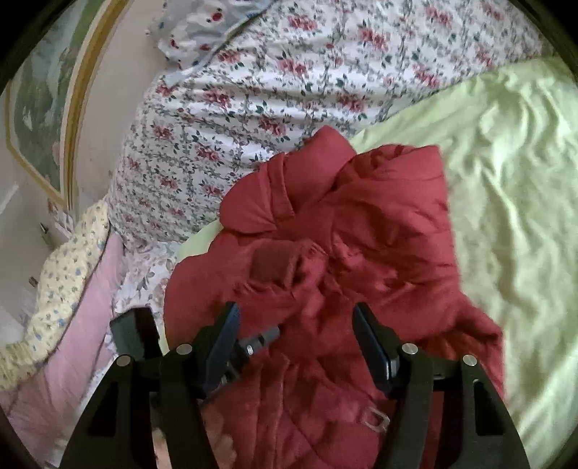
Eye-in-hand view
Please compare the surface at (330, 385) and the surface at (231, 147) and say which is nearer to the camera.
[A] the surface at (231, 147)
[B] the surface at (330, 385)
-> B
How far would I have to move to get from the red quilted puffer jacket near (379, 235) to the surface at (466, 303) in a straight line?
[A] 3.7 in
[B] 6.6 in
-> A
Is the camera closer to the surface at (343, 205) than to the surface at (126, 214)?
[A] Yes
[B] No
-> A
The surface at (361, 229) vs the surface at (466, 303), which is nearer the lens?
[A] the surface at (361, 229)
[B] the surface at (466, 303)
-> B
